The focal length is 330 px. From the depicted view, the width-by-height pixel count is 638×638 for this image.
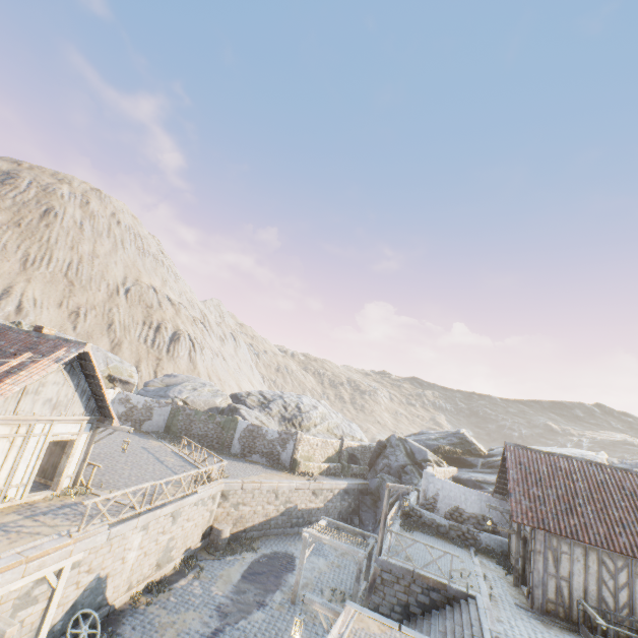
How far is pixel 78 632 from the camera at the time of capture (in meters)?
10.4

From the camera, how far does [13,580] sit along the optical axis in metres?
8.41

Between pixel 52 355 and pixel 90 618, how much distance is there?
9.03m

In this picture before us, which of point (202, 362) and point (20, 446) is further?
point (202, 362)

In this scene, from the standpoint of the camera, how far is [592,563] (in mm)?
12269

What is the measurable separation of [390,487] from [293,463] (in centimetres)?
1400

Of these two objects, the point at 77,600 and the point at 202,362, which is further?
the point at 202,362

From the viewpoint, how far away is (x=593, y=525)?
1289 cm

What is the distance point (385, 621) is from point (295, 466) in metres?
17.7

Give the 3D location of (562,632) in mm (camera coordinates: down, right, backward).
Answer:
(11110, 8612, -11378)

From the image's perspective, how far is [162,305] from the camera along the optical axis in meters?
69.5

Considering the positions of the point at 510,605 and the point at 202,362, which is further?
the point at 202,362

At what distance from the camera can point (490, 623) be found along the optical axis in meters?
10.8

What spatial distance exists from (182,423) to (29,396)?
2021cm

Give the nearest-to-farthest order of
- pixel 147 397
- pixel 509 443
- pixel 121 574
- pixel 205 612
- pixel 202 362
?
1. pixel 121 574
2. pixel 205 612
3. pixel 509 443
4. pixel 147 397
5. pixel 202 362

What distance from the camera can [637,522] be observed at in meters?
12.9

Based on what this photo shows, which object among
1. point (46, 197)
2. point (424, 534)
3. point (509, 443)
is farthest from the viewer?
point (46, 197)

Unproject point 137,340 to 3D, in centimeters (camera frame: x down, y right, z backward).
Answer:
(388, -3123, -5611)

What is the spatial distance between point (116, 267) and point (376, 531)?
71.7 m

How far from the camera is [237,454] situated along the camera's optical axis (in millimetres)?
28490

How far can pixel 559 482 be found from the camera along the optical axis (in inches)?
577

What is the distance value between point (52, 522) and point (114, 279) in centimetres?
6571

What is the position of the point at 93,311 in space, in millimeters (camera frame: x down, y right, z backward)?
(-1184, -38305, -55524)
